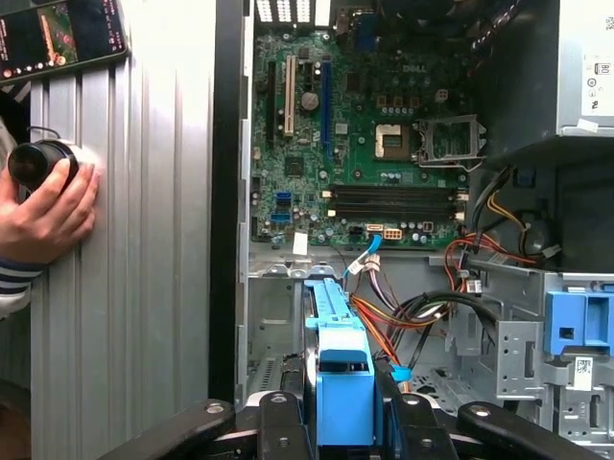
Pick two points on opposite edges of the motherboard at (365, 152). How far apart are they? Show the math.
True size ≈ 23.0 cm
Edges: (363, 243), (369, 37)
Size in the image = √((369 − 363)² + (243 − 37)²) = 206 px
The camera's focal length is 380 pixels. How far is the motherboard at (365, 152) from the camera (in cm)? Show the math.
Depth = focal length × true size ÷ size in the image = 380 × 23.0 ÷ 206 = 42.4 cm
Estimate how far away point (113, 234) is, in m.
0.45
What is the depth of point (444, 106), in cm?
42.6
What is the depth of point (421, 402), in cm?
10.8
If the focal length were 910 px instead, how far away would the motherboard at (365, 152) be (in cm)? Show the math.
Depth = focal length × true size ÷ size in the image = 910 × 23.0 ÷ 206 = 101.6 cm
